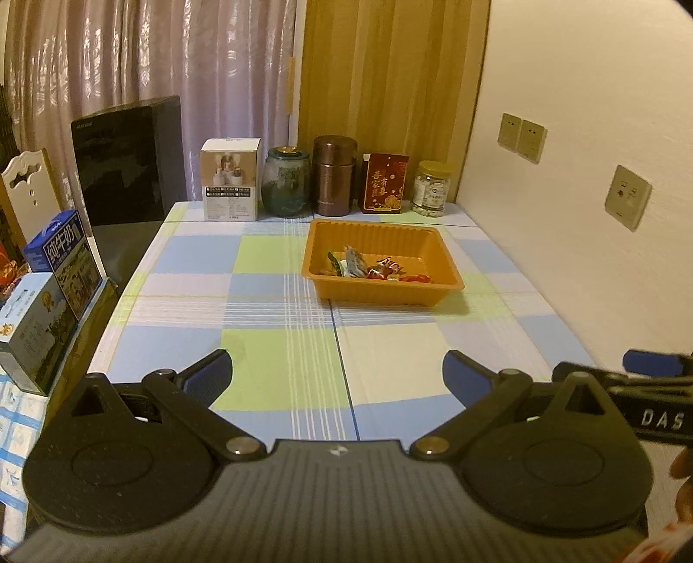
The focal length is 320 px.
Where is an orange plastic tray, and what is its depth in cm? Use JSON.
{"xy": [419, 249], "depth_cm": 67.9}
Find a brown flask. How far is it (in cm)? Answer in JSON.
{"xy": [333, 151], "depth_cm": 73.2}
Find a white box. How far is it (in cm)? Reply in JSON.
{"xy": [229, 165], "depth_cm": 67.1}
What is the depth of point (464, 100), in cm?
77.9
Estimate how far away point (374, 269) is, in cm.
58.8
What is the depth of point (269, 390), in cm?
39.5
